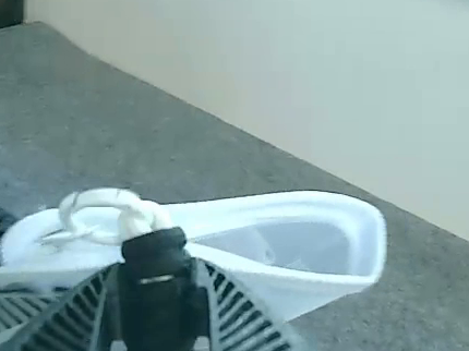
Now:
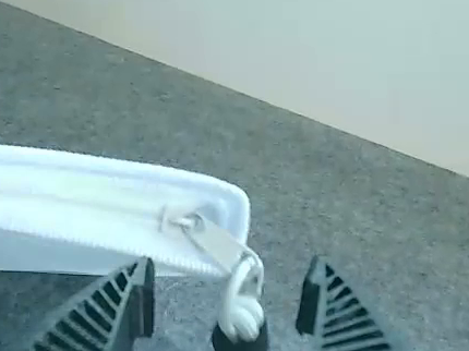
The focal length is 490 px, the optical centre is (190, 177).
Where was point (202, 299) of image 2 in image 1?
out of view
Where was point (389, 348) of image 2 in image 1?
on the gripper
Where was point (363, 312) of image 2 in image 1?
on the gripper
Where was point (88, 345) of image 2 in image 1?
on the gripper
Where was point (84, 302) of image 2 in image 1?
on the gripper
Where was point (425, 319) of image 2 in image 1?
out of view
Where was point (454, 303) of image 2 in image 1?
out of view
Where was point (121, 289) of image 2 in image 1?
on the gripper
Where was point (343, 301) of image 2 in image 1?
on the gripper
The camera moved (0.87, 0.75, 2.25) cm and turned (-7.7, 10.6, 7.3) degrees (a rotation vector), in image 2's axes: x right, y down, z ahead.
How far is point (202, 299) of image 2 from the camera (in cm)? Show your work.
Same point in image 1: out of view, so can't triangulate
Depth ≈ 31.6 cm
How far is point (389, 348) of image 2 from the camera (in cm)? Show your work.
Same point in image 1: it moves with the camera, so can't triangulate
Depth ≈ 9.1 cm
